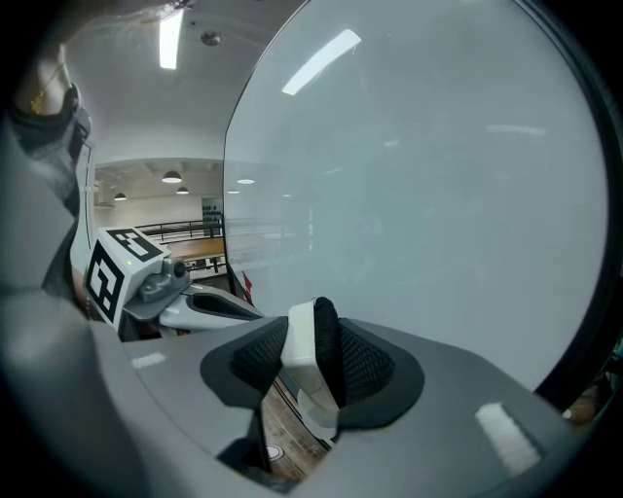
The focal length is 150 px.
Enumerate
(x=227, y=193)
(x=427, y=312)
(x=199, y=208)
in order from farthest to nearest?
(x=199, y=208) > (x=227, y=193) > (x=427, y=312)

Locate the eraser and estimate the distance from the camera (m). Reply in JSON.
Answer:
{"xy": [304, 355], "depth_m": 0.087}

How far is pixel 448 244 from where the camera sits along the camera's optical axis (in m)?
0.071

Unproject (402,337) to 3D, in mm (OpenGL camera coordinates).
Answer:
(50, -50, -69)

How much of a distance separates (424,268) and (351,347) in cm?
7.0

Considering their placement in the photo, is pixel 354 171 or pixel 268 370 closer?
pixel 268 370

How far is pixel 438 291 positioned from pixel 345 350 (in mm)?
74

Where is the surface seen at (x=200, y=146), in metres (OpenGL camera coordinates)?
(-1.752, 1.585, -1.640)

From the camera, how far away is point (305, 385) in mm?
88

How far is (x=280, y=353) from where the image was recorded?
93 millimetres

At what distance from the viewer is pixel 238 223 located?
465mm

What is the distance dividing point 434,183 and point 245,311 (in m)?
0.201

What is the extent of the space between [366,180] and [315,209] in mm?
69

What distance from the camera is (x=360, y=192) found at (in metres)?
0.115

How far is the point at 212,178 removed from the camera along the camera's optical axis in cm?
364.7

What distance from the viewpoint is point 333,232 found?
14.8cm

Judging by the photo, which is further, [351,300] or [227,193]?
[227,193]

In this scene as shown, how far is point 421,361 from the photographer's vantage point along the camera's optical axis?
4.9cm
